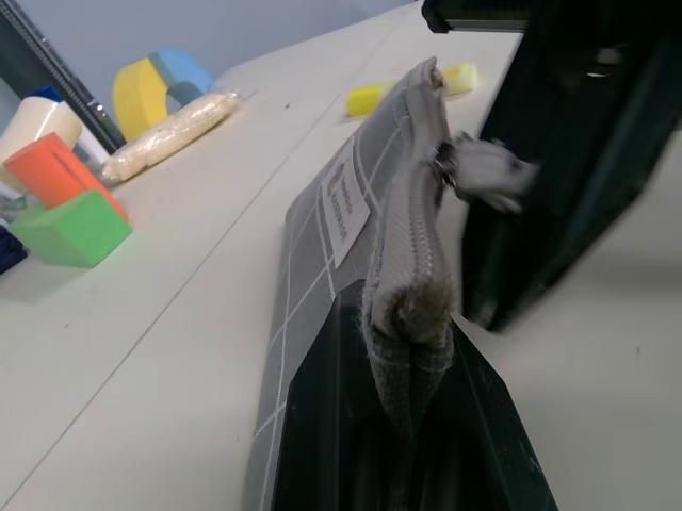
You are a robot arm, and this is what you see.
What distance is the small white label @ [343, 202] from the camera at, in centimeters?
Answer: around 15.5 centimeters
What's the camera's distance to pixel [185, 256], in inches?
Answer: around 12.4 inches
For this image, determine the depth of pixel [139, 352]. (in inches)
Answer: around 9.7 inches
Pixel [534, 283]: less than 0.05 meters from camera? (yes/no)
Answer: no
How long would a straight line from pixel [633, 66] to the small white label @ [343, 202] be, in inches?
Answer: around 3.8 inches
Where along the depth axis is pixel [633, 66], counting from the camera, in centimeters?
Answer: around 7.5 centimeters
